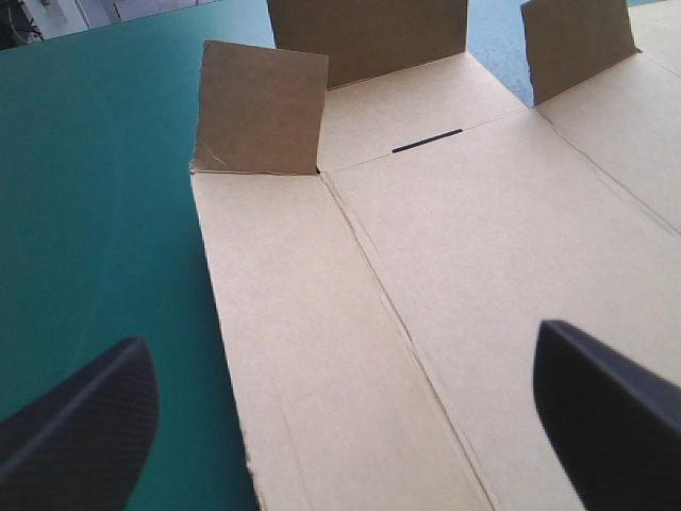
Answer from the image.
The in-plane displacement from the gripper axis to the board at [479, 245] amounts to 9.1 cm right and 5.6 cm down.
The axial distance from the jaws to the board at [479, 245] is 20.8 cm.
